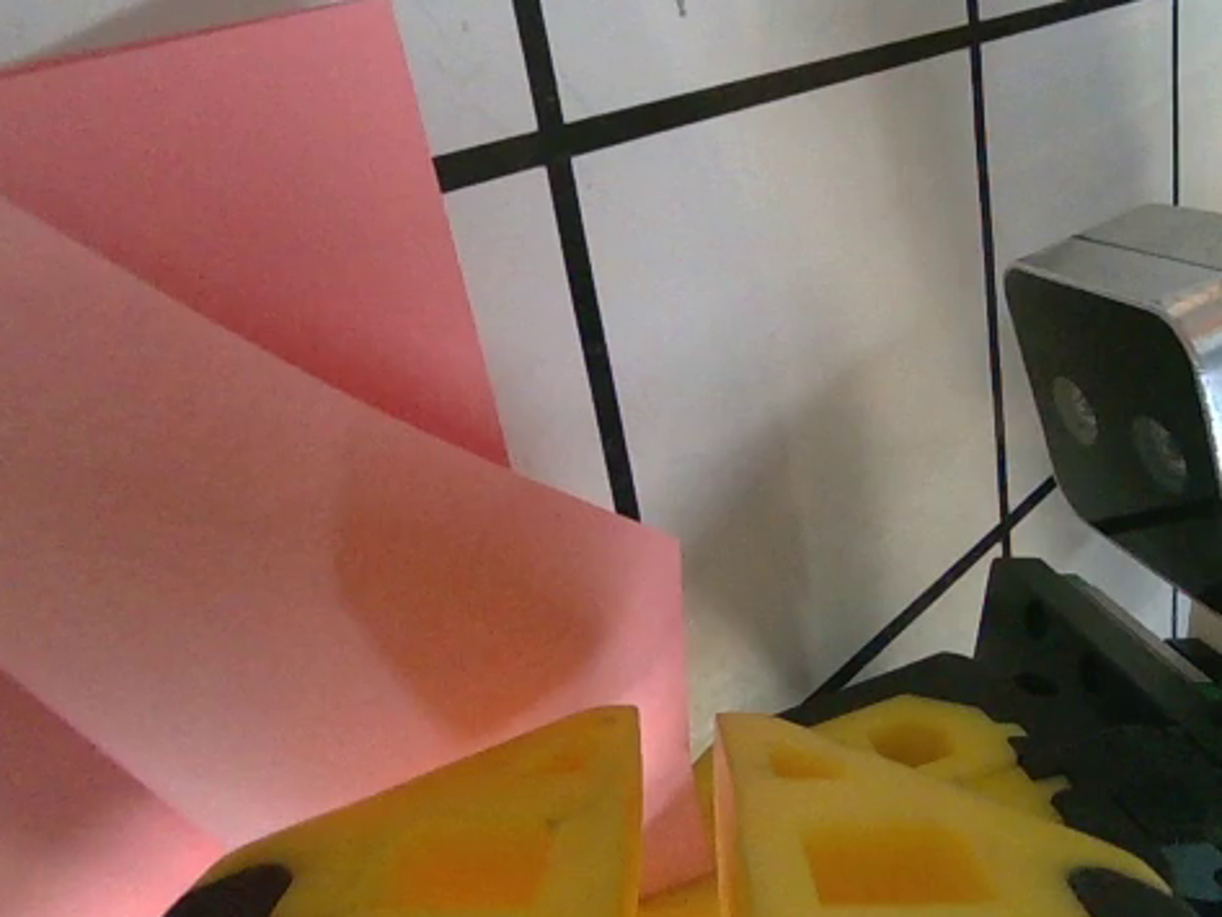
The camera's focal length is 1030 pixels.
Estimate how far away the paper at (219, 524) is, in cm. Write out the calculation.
Actual span ≈ 3.8 cm
Opposite edges: (102, 748), (299, 373)
Apparent span = √((299 − 102)² + (748 − 373)²) = 424 px
Depth = focal length × actual span / apparent span = 1030 × 3.8 / 424 = 9.2 cm
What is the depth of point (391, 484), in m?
0.105
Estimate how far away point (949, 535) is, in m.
0.200
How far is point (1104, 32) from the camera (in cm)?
22.2
